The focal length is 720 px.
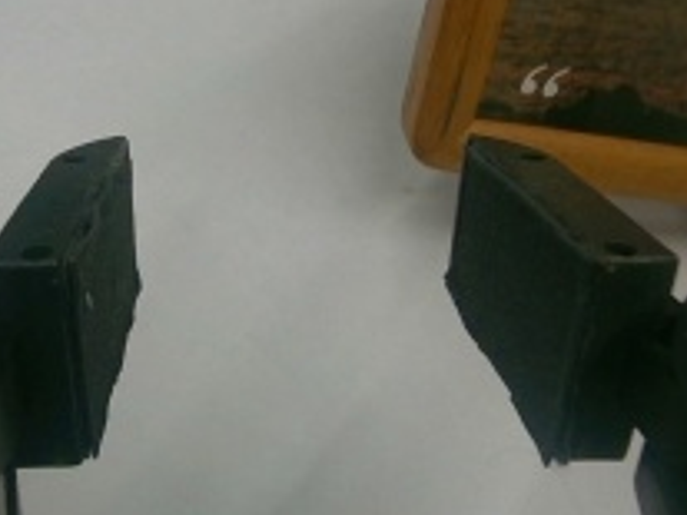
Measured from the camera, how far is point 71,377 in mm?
77

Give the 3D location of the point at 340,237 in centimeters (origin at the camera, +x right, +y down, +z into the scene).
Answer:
(-0.2, -0.6, 20.0)

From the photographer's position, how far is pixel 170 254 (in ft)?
0.614

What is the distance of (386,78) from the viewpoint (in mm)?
245

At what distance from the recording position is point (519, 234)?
9.2cm

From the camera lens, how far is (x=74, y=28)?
23.8cm

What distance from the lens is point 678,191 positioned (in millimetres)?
193

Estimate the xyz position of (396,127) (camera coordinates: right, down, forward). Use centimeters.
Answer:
(1.6, -4.1, 23.1)

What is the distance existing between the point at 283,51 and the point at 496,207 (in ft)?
0.552

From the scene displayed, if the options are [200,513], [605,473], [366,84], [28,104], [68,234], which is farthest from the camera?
[366,84]

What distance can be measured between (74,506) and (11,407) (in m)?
0.081

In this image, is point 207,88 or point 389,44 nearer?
point 207,88

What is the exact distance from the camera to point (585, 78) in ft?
0.592

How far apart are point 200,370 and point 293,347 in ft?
0.076

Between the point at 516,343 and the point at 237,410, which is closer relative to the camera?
the point at 516,343

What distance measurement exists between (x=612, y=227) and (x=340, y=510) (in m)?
0.093

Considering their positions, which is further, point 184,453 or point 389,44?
point 389,44

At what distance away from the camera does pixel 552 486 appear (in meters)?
0.165

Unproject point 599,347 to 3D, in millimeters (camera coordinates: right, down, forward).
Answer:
(27, 10, 82)

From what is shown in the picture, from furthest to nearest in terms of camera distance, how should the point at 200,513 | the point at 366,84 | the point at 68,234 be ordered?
the point at 366,84, the point at 200,513, the point at 68,234

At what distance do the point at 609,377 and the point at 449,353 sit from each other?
0.099 meters

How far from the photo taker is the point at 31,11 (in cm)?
24.1
